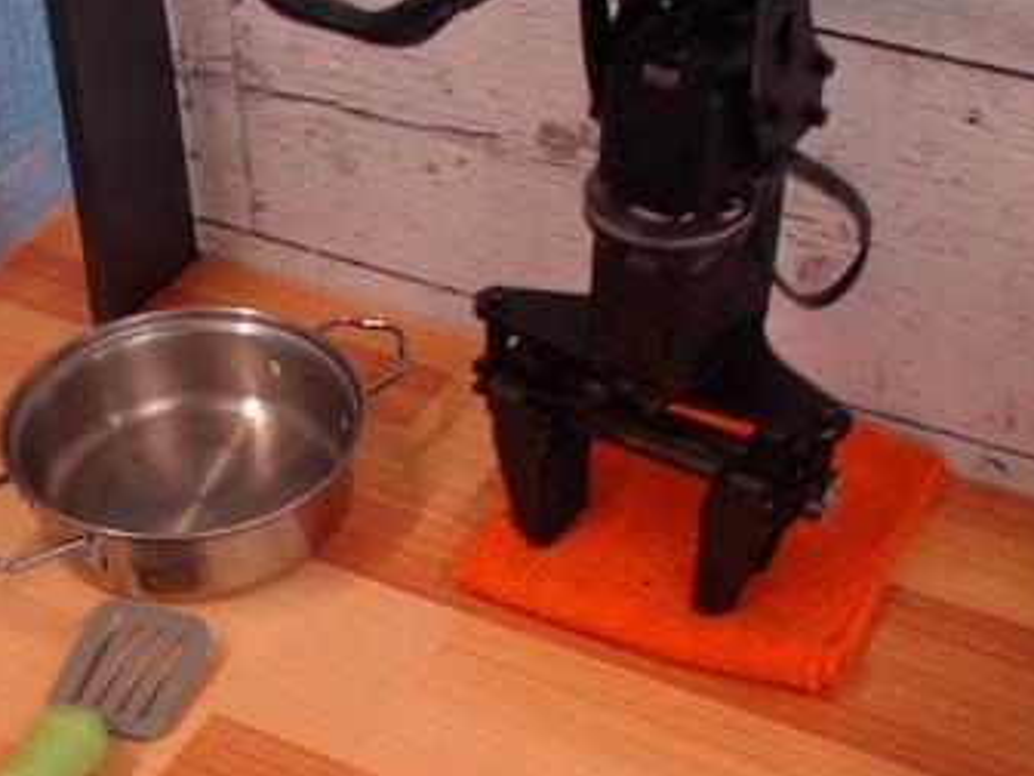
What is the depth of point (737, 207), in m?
0.43
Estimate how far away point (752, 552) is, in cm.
46.4
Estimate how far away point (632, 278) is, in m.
0.44
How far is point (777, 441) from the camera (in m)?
0.46
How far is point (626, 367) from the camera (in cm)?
45.6
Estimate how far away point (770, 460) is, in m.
0.45
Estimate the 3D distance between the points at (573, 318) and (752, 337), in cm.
4.5
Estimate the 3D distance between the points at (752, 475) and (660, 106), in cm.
9.2
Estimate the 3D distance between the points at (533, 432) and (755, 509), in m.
0.06
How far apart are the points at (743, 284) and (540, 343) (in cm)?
5.2
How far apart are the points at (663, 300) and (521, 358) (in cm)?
5.5
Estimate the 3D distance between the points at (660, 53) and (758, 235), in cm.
5.9
